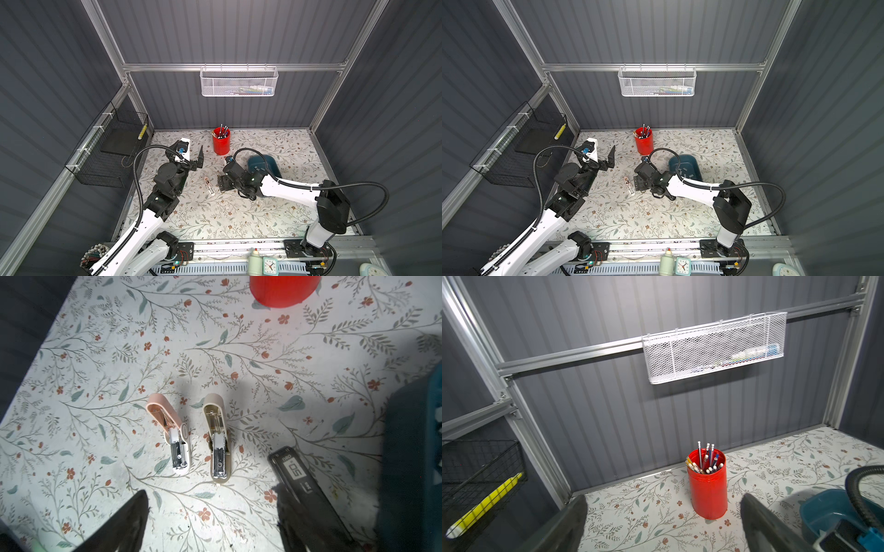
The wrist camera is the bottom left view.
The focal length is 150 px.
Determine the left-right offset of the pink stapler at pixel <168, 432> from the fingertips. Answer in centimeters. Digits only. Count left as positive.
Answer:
6.0
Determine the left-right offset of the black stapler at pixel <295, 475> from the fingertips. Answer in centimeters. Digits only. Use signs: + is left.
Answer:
-8.7
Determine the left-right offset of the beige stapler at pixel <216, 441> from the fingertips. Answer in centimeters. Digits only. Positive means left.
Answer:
-0.7
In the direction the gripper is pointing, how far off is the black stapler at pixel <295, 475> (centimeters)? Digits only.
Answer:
5.1
